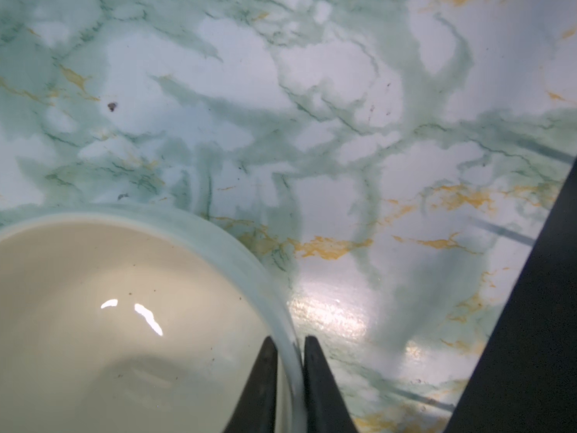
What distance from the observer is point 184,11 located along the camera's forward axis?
0.108m

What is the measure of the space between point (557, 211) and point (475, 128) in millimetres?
53

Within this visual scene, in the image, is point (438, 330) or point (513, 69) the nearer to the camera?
point (513, 69)

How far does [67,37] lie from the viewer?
11.2 centimetres

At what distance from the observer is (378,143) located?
118 millimetres

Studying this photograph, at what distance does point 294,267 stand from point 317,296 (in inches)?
0.73

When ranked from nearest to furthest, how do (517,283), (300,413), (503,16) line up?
(300,413)
(503,16)
(517,283)

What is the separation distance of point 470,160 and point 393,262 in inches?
2.18

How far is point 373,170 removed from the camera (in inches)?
4.74

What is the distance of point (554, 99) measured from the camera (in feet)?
0.368

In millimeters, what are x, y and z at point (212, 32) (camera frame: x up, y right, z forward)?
(76, -34, 110)

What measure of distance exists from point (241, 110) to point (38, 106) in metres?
0.098

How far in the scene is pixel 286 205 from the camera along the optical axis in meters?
0.125

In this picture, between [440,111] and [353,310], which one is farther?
[353,310]

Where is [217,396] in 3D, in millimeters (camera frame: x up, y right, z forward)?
(-84, -36, 135)

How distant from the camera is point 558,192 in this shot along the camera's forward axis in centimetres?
11.8

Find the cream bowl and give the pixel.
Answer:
(62, 347)

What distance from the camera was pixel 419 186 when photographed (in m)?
0.121
